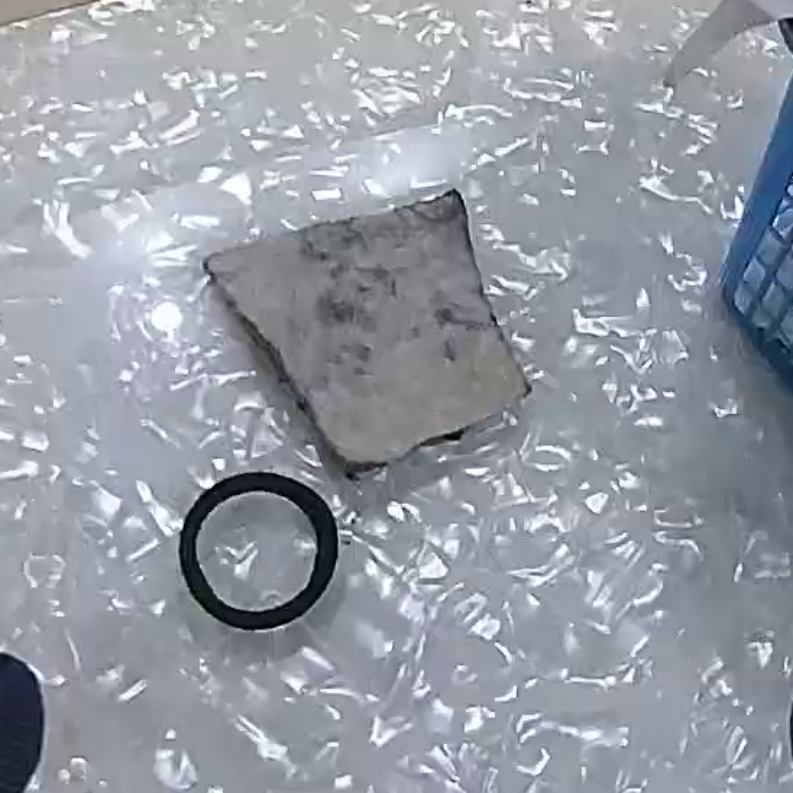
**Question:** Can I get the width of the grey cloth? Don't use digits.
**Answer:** eight centimetres

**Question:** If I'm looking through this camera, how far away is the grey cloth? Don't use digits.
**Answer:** twenty-nine centimetres

